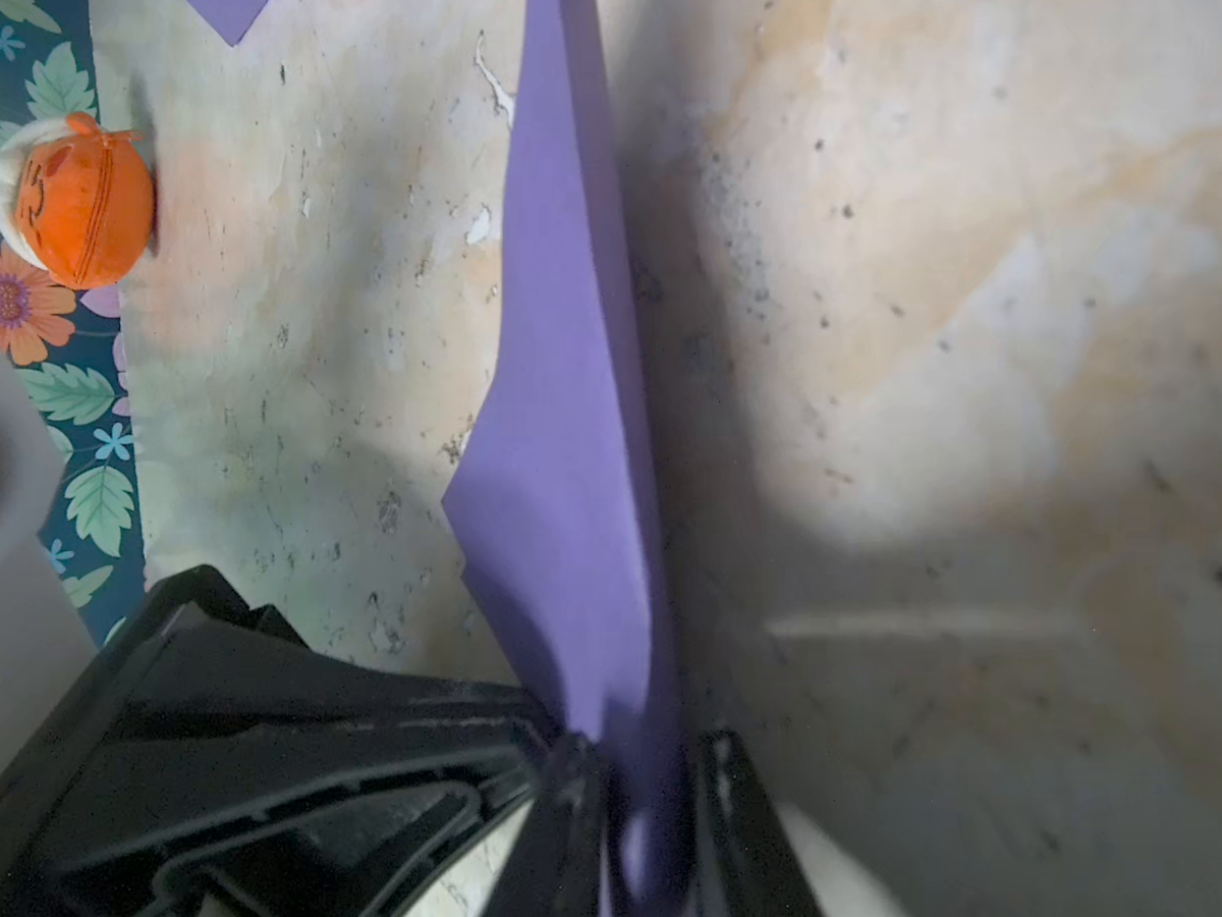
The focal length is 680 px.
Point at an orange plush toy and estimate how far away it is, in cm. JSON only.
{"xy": [65, 180], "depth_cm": 38.2}
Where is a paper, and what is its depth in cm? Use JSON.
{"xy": [534, 571], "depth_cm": 11.9}
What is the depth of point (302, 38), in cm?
21.7
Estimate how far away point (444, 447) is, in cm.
16.7
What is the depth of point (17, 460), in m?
0.110
